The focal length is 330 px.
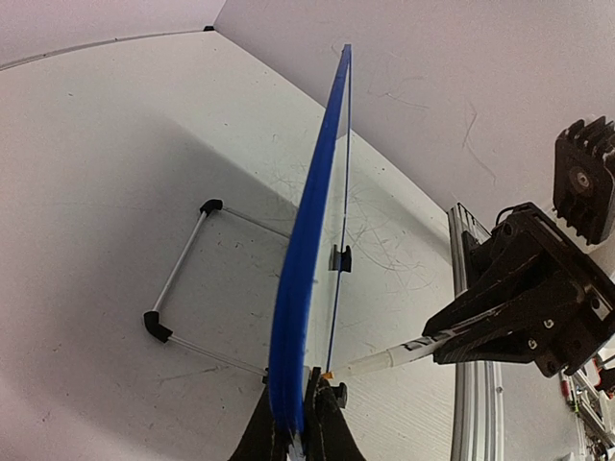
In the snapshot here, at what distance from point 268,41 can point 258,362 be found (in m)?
0.69

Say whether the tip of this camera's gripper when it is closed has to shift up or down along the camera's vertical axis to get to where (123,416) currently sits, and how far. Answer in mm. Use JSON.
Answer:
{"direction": "down", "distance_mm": 72}

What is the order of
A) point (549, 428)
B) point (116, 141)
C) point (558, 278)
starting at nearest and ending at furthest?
point (558, 278)
point (116, 141)
point (549, 428)

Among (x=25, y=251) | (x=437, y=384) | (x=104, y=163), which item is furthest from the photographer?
(x=437, y=384)

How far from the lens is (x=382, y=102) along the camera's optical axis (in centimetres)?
67.7

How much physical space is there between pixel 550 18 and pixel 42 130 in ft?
2.85

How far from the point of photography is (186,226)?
0.29 metres

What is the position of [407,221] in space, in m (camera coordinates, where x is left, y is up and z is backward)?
(-0.193, 0.006, -0.560)

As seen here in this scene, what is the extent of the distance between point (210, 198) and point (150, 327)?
158mm

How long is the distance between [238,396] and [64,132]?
0.30 metres

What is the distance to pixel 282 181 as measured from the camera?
0.42m

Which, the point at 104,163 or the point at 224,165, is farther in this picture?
the point at 224,165

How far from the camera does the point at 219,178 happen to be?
36.2 centimetres

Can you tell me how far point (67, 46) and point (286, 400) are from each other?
1.851 feet

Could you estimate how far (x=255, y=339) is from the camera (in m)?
0.26

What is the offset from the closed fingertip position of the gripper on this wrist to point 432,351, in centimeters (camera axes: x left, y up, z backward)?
(-6.5, -1.0, -5.0)

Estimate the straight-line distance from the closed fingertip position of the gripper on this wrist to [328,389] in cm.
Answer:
1.4

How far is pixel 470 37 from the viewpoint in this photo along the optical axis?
537mm

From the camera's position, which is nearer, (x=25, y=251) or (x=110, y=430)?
(x=110, y=430)

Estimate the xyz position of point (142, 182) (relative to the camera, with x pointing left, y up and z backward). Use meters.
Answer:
(0.154, 0.041, -0.295)

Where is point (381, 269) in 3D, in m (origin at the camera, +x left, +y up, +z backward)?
(-0.110, -0.060, -0.424)

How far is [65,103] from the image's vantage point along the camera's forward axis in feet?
0.96

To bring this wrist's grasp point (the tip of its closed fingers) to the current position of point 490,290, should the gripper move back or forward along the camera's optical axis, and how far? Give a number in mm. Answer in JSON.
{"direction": "forward", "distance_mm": 50}

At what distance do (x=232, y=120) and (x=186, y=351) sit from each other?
337 mm

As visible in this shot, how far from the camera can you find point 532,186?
639 mm

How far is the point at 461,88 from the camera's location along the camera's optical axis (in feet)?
1.97

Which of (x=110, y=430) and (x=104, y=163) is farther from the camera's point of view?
(x=104, y=163)
